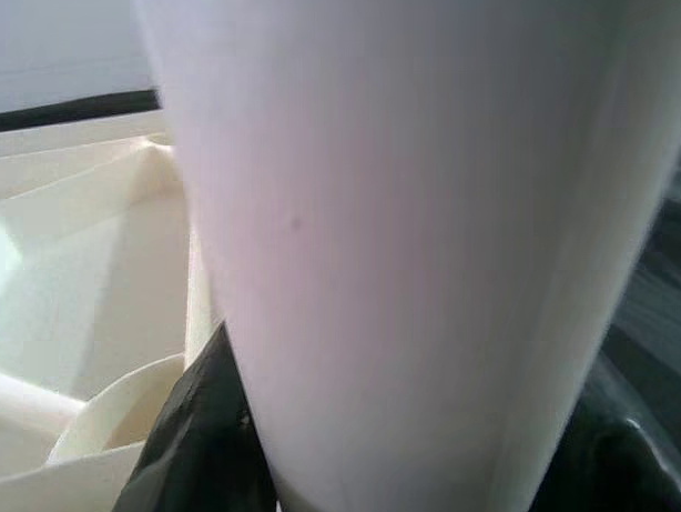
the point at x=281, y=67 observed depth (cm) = 5
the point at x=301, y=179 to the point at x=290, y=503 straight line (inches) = 2
